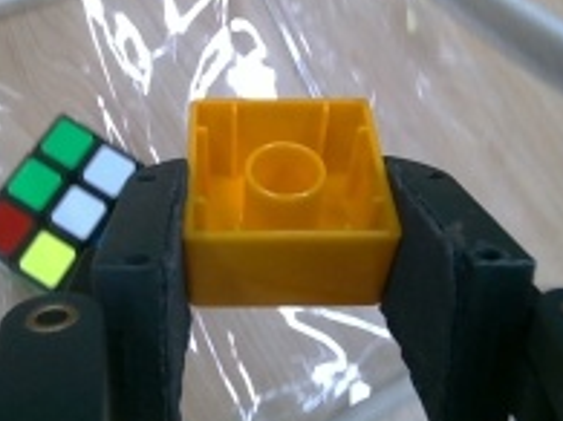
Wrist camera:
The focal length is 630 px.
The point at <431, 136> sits 0.322 metres from the camera.
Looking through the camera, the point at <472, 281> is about 0.073 metres away.
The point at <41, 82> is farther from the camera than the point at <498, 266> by 0.209 metres.
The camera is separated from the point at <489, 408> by 0.081 metres.
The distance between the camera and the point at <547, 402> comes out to 0.072 metres.
